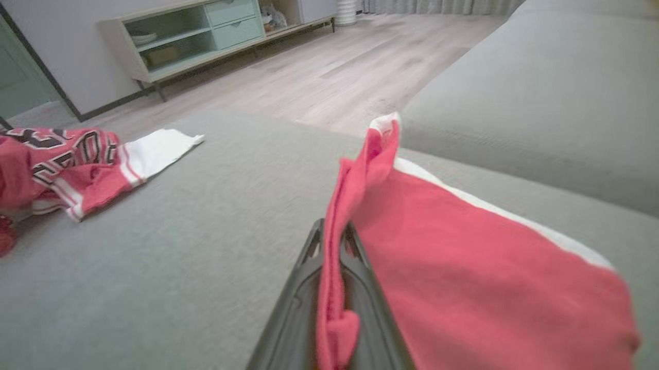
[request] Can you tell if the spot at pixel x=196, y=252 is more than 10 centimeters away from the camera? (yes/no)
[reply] yes
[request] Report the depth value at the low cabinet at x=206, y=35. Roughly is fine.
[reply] 183 centimeters
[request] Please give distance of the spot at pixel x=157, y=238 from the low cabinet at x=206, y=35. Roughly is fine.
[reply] 216 centimeters
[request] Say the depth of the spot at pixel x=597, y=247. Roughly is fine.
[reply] 20 centimeters
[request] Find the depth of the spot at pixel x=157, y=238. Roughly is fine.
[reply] 26 centimeters
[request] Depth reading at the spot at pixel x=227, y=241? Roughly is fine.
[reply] 24 centimeters
